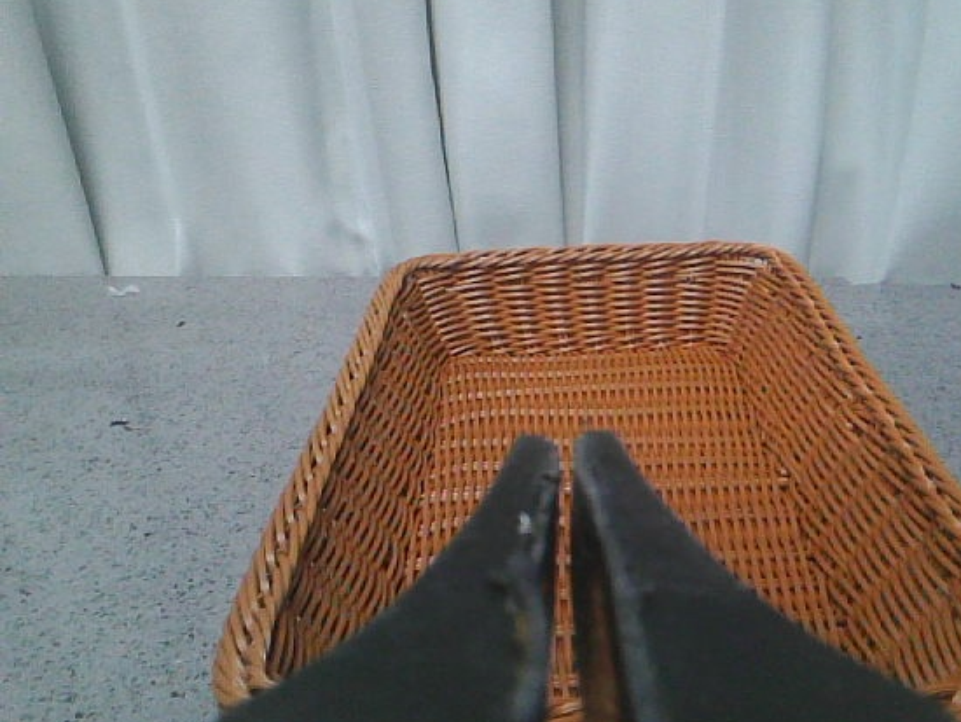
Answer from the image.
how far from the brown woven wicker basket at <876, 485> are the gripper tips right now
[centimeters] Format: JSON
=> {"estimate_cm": 25.9}
